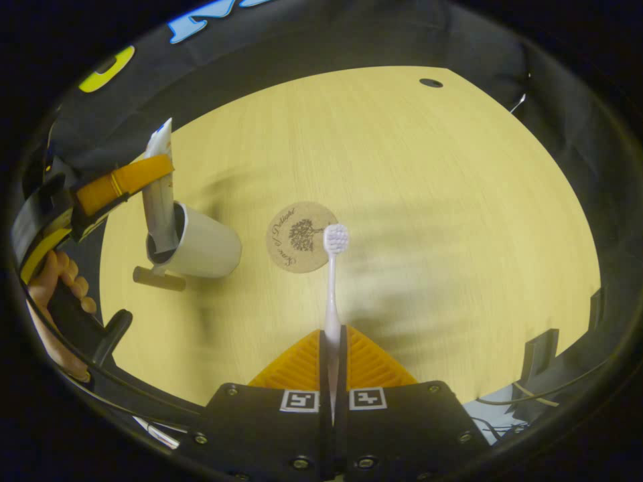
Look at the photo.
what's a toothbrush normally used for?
it's normally used for cleaning teeth.
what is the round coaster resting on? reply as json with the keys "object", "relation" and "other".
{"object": "round coaster", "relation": "on", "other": "table"}
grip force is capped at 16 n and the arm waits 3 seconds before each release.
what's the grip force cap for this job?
the grip force is capped at 16 n.
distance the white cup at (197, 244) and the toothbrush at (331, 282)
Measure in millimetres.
130 mm or so.
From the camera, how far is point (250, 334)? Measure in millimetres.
222 mm.
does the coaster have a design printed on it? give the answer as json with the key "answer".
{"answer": "yes"}
